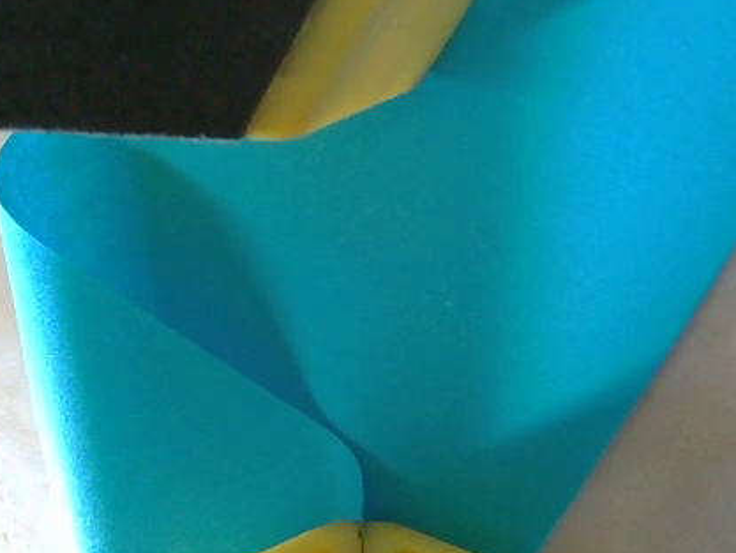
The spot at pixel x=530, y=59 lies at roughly 8.7 centimeters from the camera.
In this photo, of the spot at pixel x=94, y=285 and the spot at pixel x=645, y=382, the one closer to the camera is the spot at pixel x=645, y=382.
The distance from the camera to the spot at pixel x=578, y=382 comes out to 8.5 centimeters.
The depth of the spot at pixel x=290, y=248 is 9.8 centimeters.
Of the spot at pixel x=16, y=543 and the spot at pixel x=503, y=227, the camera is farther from the spot at pixel x=16, y=543.
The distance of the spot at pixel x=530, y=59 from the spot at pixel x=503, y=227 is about 2.1 centimeters.
